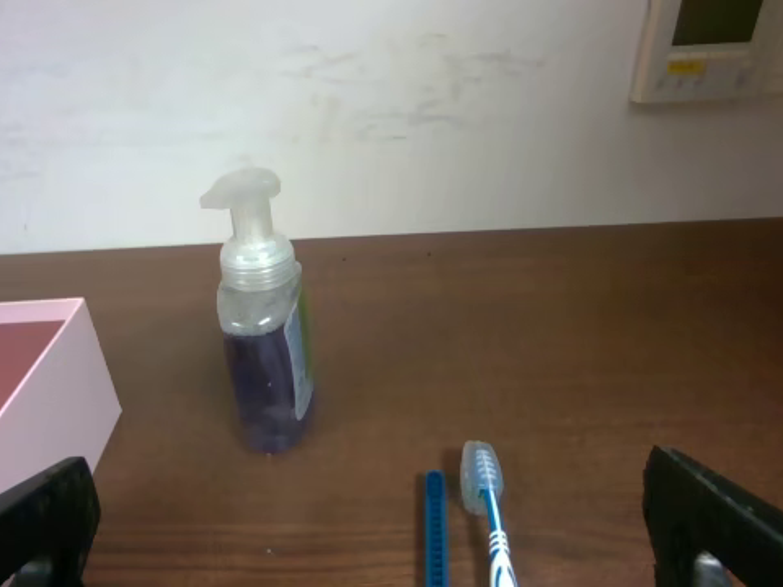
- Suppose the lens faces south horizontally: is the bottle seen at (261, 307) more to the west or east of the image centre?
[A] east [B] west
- [A]
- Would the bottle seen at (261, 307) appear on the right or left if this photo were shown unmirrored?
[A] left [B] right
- [A]
